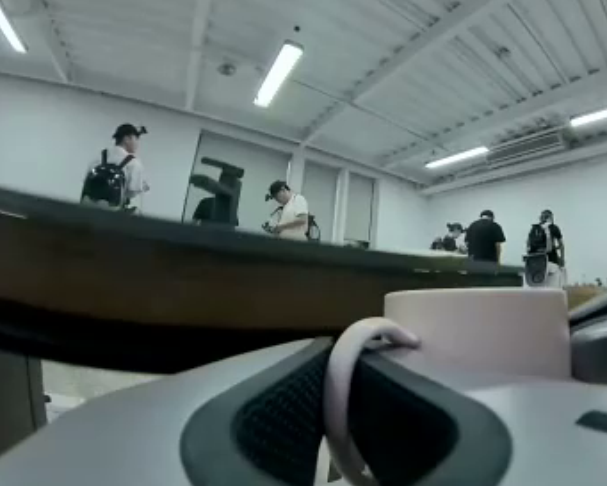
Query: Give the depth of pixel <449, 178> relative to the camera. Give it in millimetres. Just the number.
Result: 4645
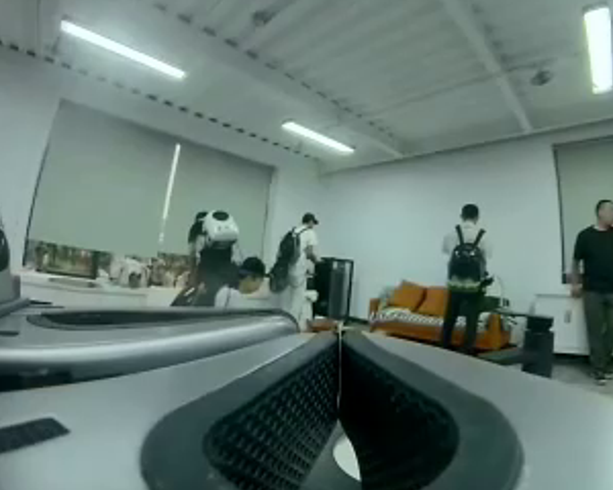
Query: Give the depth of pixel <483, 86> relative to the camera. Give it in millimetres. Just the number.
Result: 2580
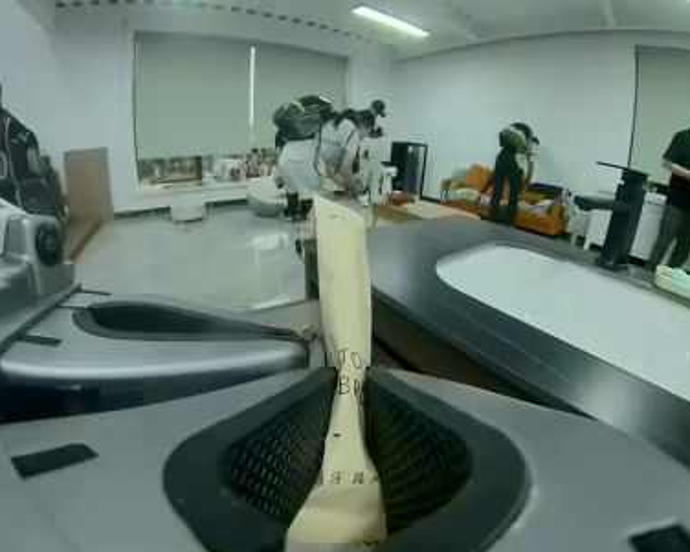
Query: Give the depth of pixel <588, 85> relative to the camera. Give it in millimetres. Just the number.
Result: 2157
